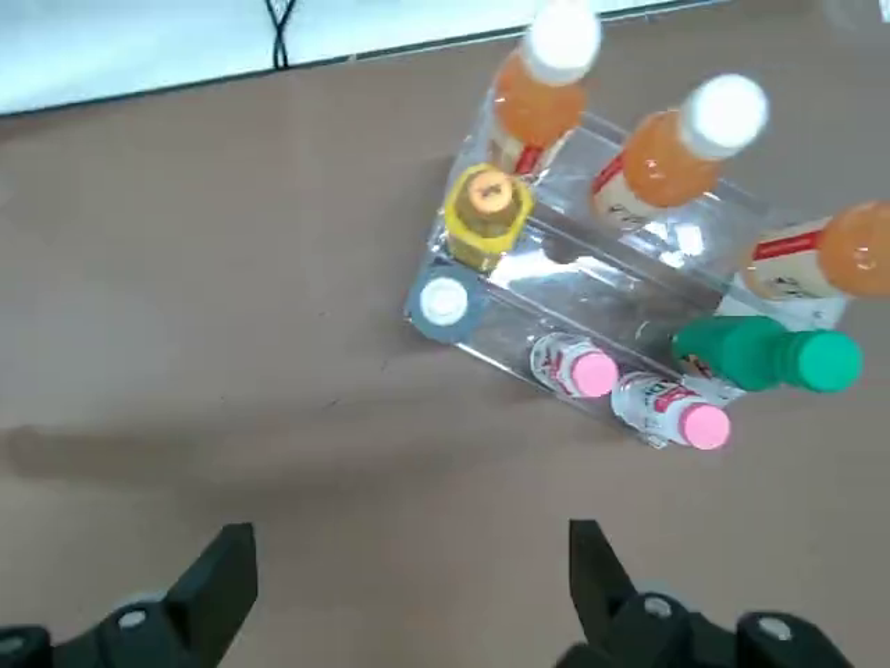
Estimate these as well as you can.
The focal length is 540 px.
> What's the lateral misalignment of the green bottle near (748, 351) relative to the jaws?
For the green bottle near (748, 351): 0.252 meters right.
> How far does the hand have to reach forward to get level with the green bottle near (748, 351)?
Something like 0.282 meters.
